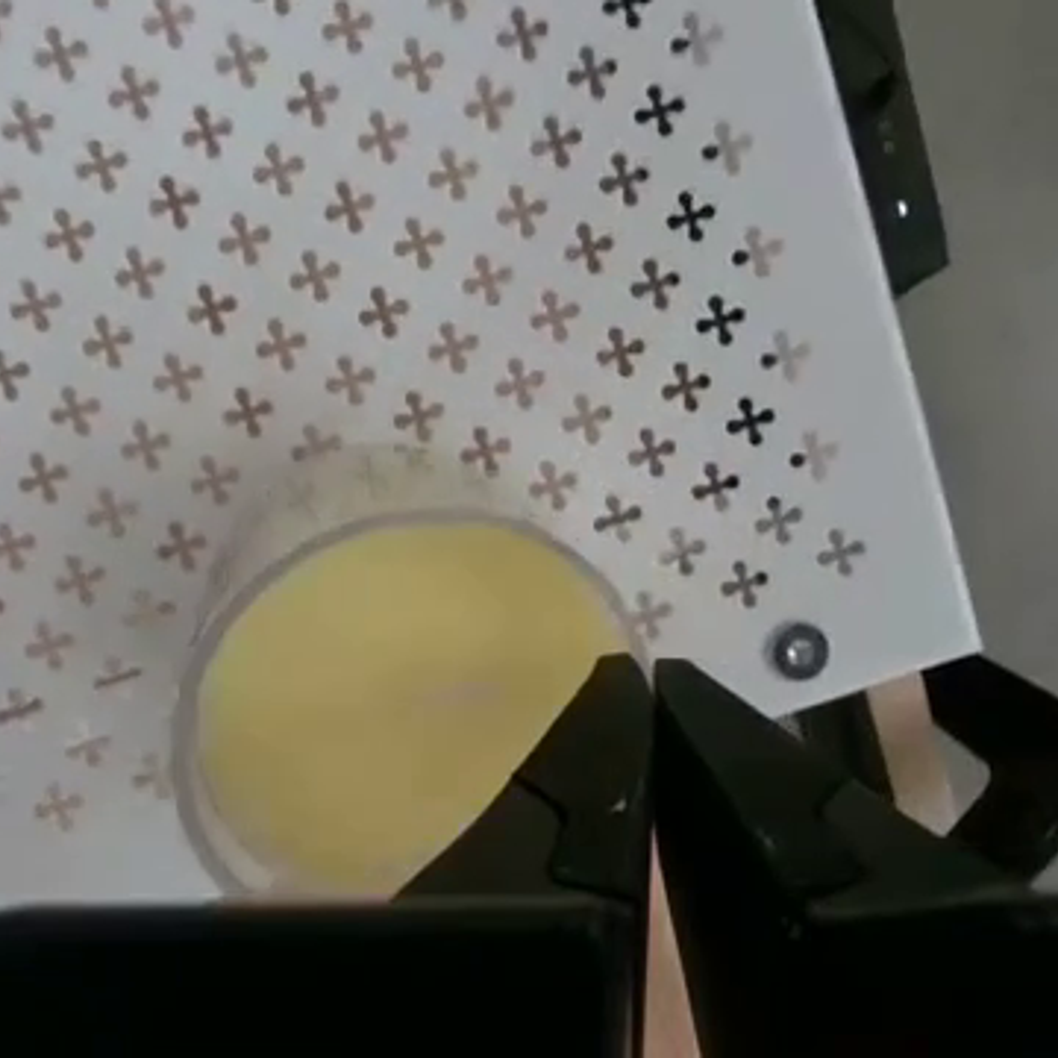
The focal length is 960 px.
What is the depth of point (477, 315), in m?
0.137
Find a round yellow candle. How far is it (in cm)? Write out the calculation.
Position in the image: (407, 659)
Edge pixels: (243, 846), (522, 531)
Span in the image = sqrt((522 - 243)^2 + (846 - 531)^2) = 421 px
Real span: about 5.2 cm
Distance from the camera = focal length * real span / span in the image = 960 * 5.2 / 421 = 11.9 cm
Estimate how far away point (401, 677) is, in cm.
11.8
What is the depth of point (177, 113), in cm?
13.1
